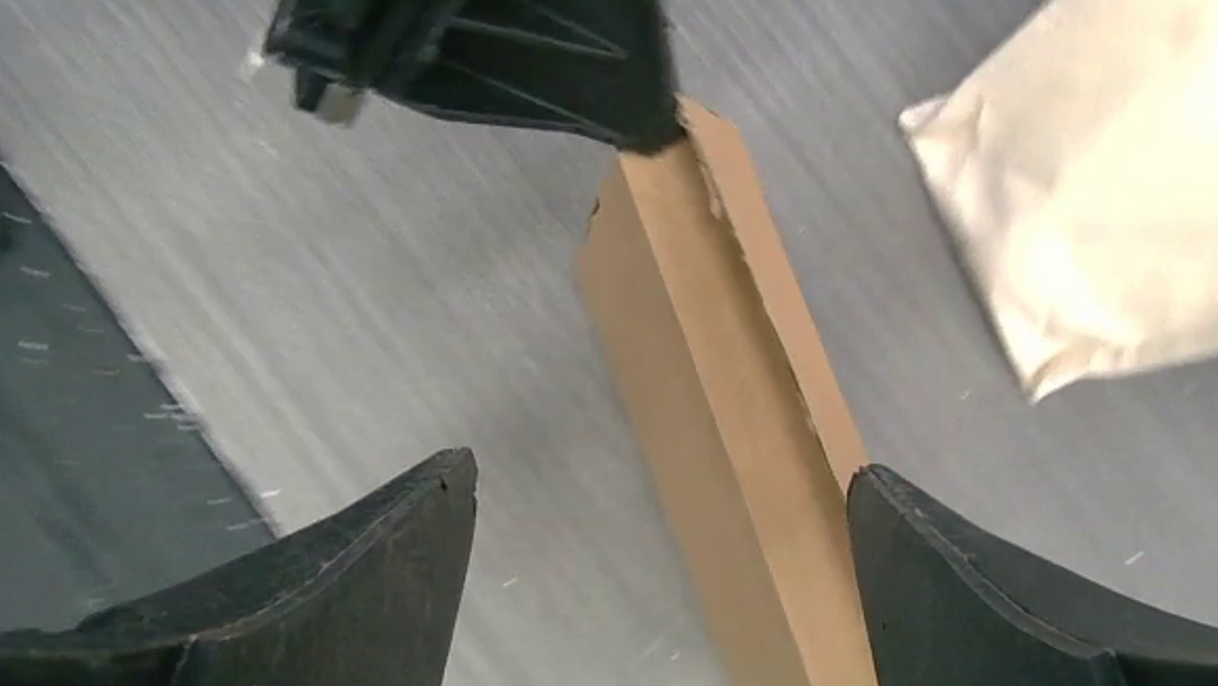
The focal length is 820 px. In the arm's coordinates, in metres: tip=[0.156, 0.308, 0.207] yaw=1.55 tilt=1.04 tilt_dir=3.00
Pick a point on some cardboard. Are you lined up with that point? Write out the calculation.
Cardboard: at (724, 378)
Going straight down, the gripper lands at: (575, 492)
Error right in the picture ≈ 0.028 m
Error up in the picture ≈ 0.028 m
Picture right, in the arm's axes = (cos(yaw), sin(yaw)) = (cos(1.55), sin(1.55)) = (0.021, 1.000)
Picture up, in the arm's axes = (-sin(yaw), cos(yaw)) = (-1.000, 0.021)
Move = error right × picture right + error up × picture up = 0.028 × (0.021, 1.000) + 0.028 × (-1.000, 0.021) = (-0.027, 0.029) m
Target = tip + move = (0.156, 0.308) + (-0.027, 0.029) = (0.129, 0.337) m
Length of the move = √((-0.027)² + 0.029²) = 0.040 m
Lined up (within 0.02 m)? 0.040 ≥ 0.02, so no
